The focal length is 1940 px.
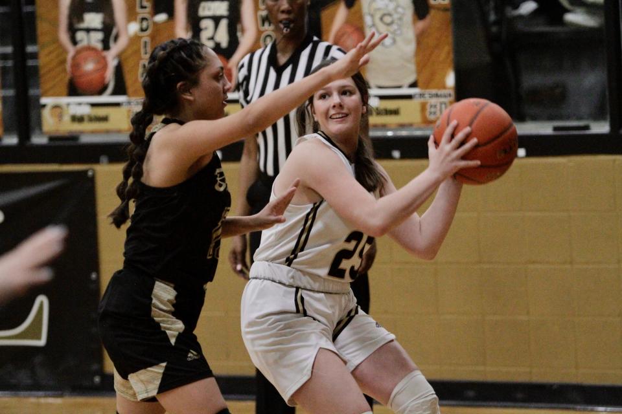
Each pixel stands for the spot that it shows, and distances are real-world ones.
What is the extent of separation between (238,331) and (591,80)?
2.77 metres

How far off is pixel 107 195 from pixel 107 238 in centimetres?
28

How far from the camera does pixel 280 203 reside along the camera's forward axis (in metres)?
6.85

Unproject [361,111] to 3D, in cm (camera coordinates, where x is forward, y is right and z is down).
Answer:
(734, 19, -36)

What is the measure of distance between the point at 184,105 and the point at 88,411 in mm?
5333

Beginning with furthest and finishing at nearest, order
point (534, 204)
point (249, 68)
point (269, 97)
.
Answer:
point (534, 204) > point (249, 68) > point (269, 97)

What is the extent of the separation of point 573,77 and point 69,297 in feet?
11.9

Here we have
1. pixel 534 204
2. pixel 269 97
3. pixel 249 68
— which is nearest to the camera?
pixel 269 97

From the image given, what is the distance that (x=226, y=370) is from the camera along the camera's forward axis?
40.7 ft

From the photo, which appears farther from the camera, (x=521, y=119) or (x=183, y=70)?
(x=521, y=119)

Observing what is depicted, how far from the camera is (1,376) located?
12.9 metres

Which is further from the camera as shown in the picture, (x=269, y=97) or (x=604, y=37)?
(x=604, y=37)

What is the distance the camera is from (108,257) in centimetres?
1265

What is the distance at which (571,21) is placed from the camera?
11422mm

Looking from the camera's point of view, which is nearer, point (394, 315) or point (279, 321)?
point (279, 321)

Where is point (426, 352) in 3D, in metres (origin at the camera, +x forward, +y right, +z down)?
(11.75, 0.70, 0.88)

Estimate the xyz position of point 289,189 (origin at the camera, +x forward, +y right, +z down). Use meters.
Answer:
(6.72, -0.08, -0.06)

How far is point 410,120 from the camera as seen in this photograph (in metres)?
11.8

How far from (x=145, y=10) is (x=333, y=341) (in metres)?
5.87

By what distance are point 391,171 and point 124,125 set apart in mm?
2006

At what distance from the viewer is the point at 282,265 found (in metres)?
6.95

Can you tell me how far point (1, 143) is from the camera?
1308 cm

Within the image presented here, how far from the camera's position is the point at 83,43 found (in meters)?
12.8
